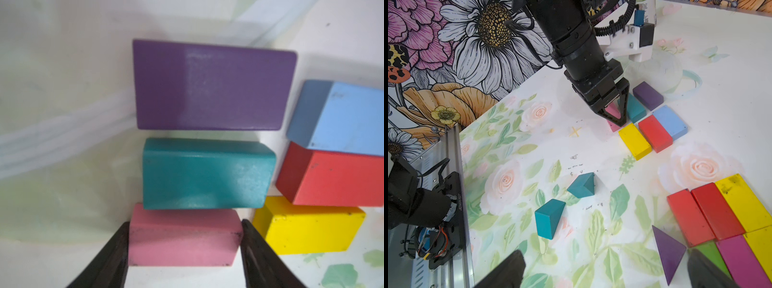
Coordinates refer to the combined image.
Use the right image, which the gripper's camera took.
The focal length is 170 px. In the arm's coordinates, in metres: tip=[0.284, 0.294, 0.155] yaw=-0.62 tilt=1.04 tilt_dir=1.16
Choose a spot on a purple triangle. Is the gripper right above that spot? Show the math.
Purple triangle: pixel (670, 251)
Going straight down, the gripper lands at: (643, 265)
Error right in the image ≈ 0.033 m
Error up in the image ≈ 0.012 m
Image right, in the arm's axes = (cos(yaw), sin(yaw)) = (cos(-0.62), sin(-0.62)) = (0.814, -0.581)
Image up, in the arm's axes = (-sin(yaw), cos(yaw)) = (0.581, 0.814)
Move = error right × image right + error up × image up = 0.033 × (0.814, -0.581) + 0.012 × (0.581, 0.814) = (0.034, -0.009) m
New position = tip + move = (0.284, 0.294) + (0.034, -0.009) = (0.318, 0.285) m
Distance to move = √(0.034² + (-0.009)²) = 0.035 m
Lined up (within 0.02 m)? 0.035 ≥ 0.02, so no
